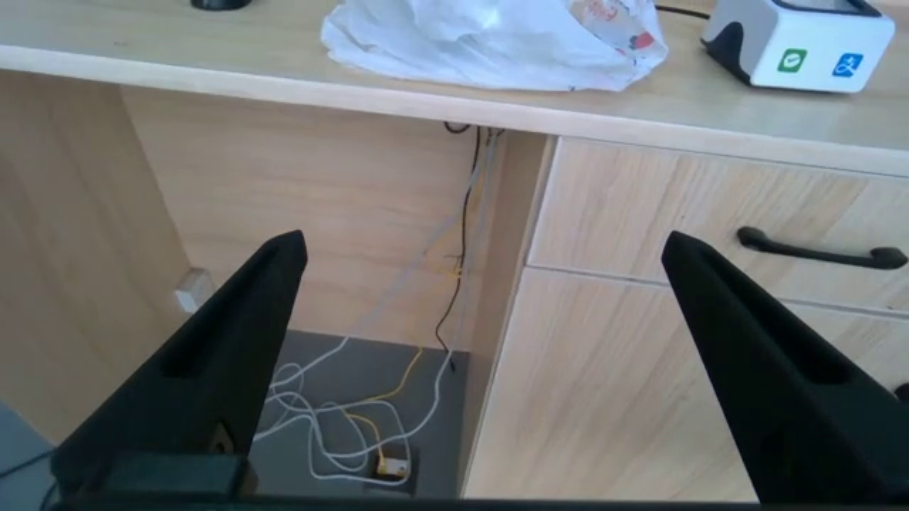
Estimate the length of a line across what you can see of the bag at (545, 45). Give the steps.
Physical size: about 25.7 cm
Endpoints: (325, 45), (665, 45)
Size in pixels = 665 - 325 = 340 px
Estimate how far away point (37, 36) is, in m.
0.330
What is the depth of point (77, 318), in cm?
85.5
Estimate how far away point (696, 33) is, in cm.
46.6
